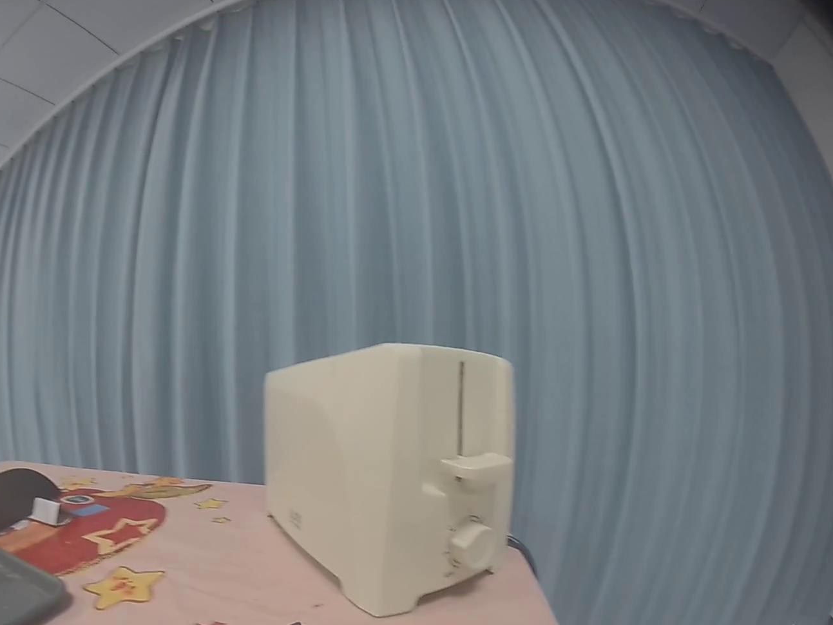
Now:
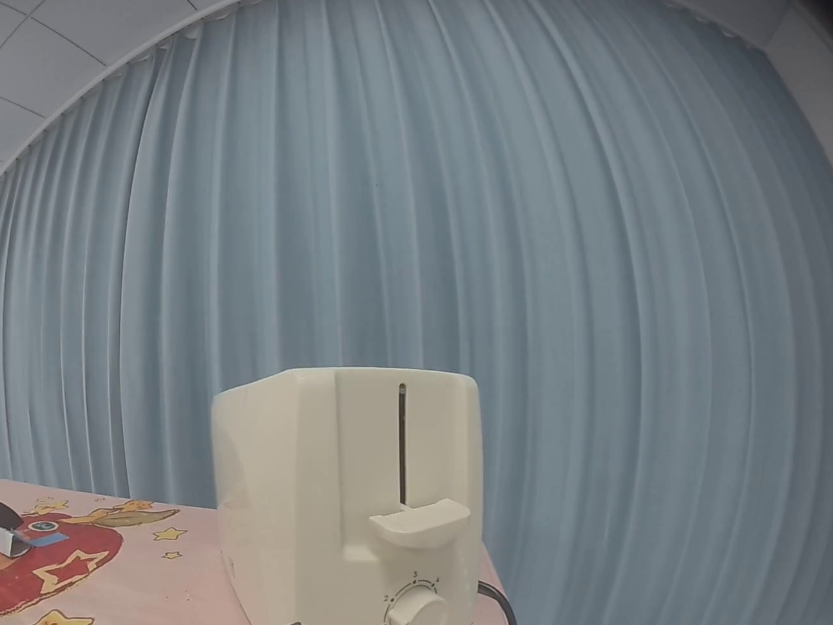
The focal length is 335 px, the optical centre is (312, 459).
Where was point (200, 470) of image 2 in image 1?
[211, 455]
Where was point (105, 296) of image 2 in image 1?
[118, 282]
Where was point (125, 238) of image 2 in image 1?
[139, 225]
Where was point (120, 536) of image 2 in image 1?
[162, 506]
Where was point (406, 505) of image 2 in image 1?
[462, 456]
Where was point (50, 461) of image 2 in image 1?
[55, 445]
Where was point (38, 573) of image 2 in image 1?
[90, 537]
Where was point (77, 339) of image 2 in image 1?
[87, 324]
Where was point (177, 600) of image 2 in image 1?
[241, 554]
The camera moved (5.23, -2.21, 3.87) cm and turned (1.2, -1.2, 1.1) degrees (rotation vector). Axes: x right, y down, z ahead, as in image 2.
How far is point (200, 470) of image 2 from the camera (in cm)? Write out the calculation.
Match in image 1: (211, 455)
Lens distortion: small
With the camera's turn undone = (211, 455) rotated by (-1.2, 1.2, -1.1) degrees = (219, 464)
Shift in x = 219 - 200 = 19 px
Pixels from centre = 219 - 312 = -93 px
Depth = (focal length * move right - pixels from centre * move ahead) / shift = (335 * 5.23 - (-93) * 3.87) / 19 = (1752.05 - (-359.91)) / 19 = 2111.96 / 19 = 111.2 cm
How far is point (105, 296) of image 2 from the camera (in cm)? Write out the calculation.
Match in image 1: (118, 282)
Lens distortion: too large to triangulate
Depth by eye ≈ 110.8 cm
